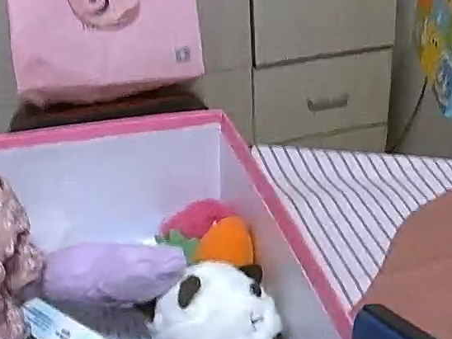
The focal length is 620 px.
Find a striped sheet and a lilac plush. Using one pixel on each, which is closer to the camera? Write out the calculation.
Striped sheet: pixel (356, 193), depth: about 53.9 cm
Lilac plush: pixel (109, 272), depth: about 34.3 cm
Compare the depths: 34.3 < 53.9
Closer: lilac plush
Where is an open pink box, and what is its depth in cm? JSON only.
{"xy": [92, 139], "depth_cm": 44.4}
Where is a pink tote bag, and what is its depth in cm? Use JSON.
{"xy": [101, 21], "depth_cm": 99.2}
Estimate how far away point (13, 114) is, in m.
1.151
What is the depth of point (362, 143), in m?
1.384
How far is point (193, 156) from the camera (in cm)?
46.1
